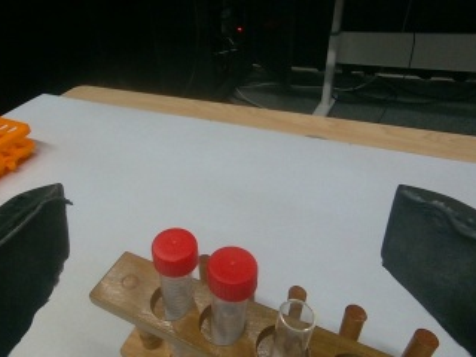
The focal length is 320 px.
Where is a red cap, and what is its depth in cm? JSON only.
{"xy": [232, 265], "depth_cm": 13.0}
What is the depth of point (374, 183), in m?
0.347
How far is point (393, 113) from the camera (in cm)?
162.3
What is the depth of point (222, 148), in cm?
43.6
